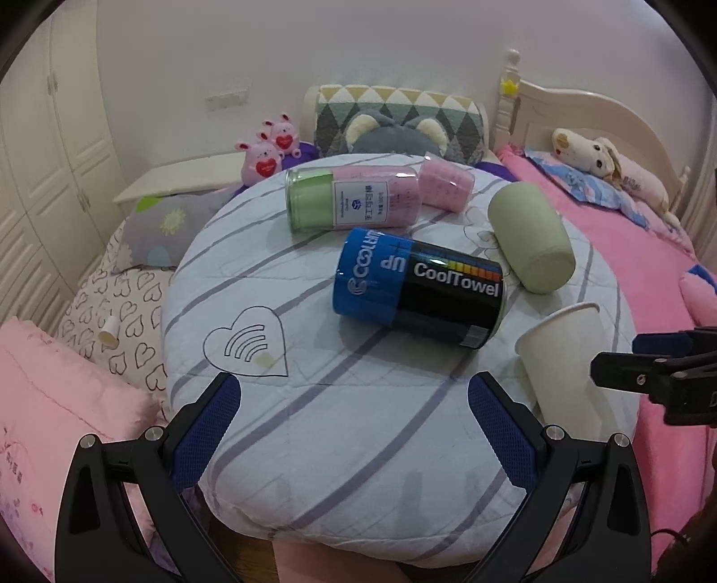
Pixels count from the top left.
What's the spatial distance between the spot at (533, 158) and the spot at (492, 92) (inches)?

My estimate is 13.7in.

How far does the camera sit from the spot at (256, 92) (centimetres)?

Maybe 97.1cm.

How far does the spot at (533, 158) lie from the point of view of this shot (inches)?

I'd say 36.2in.

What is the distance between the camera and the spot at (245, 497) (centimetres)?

It's roughly 12.0cm from the lens.

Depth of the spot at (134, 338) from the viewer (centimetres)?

66.5cm, roughly.

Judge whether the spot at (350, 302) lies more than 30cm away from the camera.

no

